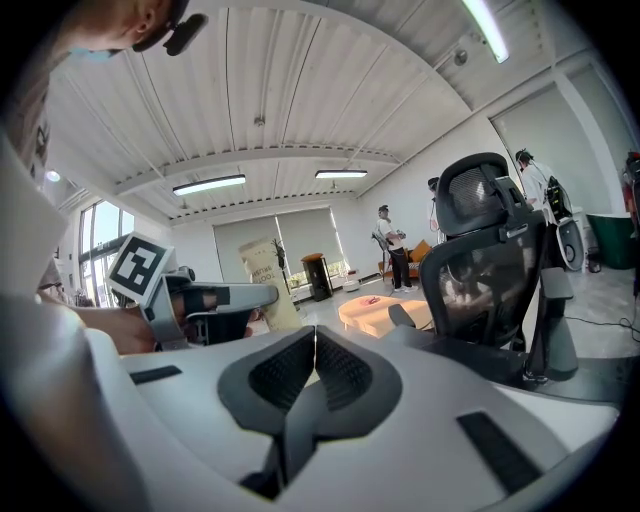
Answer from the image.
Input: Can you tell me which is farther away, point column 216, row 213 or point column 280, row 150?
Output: point column 216, row 213
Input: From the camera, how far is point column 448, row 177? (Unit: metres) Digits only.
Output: 0.29
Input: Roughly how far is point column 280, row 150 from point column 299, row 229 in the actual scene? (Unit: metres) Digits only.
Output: 2.32
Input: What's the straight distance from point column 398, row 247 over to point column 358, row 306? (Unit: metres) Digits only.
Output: 1.68
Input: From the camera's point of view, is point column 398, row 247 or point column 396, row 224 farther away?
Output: point column 396, row 224
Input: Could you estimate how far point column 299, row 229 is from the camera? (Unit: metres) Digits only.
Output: 4.19
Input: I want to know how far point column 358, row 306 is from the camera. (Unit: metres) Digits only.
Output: 1.52
